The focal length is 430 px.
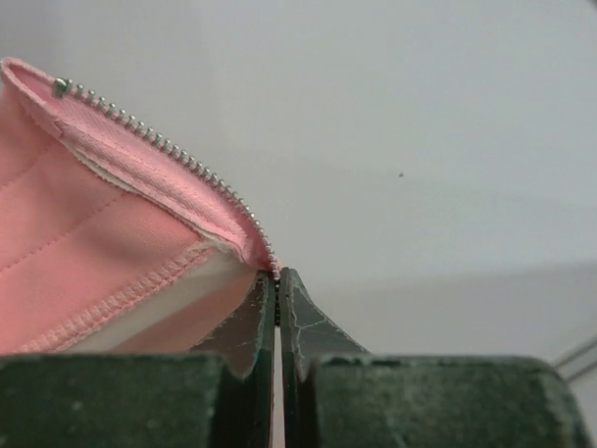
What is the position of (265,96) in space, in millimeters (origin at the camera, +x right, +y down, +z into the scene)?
(-46, -175, 583)

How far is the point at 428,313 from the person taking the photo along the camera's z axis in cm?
61.8

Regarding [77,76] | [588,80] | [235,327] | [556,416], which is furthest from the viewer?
[77,76]

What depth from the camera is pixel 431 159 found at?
22.51 inches

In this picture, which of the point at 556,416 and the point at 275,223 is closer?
the point at 556,416

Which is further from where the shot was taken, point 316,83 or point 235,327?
point 316,83

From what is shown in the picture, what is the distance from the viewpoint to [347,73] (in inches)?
22.14

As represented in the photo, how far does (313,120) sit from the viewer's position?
58.1cm

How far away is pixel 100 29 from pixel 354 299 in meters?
0.531

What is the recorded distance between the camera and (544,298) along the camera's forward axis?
0.589 meters

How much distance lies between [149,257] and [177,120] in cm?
51.2

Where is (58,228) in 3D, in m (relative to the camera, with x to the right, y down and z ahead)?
(-0.081, 0.002, 0.140)

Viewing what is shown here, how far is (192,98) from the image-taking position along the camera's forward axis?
596 millimetres

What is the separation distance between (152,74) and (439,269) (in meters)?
0.491

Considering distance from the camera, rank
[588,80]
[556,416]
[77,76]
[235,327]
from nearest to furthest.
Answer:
[556,416] < [235,327] < [588,80] < [77,76]

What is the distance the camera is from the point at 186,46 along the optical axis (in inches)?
22.82

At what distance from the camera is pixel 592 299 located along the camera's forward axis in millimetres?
579

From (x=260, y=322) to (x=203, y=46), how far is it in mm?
564

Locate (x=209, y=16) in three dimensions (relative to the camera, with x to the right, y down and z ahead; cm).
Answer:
(-12.1, -28.0, 56.7)

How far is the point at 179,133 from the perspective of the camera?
0.610m

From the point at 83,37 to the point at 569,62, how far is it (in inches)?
25.37

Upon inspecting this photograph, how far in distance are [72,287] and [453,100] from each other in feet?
1.736

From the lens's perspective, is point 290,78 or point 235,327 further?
point 290,78
